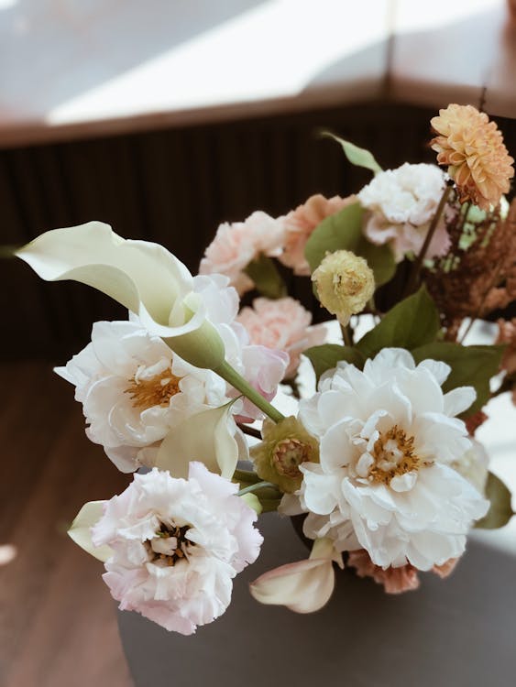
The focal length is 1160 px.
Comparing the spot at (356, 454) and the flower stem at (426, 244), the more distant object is the flower stem at (426, 244).
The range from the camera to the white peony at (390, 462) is 61 centimeters.
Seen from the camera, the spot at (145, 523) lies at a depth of 53 centimeters.
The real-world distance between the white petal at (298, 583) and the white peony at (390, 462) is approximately 8 centimeters.
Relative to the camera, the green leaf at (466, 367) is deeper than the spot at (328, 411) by 10 centimeters.
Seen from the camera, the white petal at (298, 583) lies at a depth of 61 centimeters.
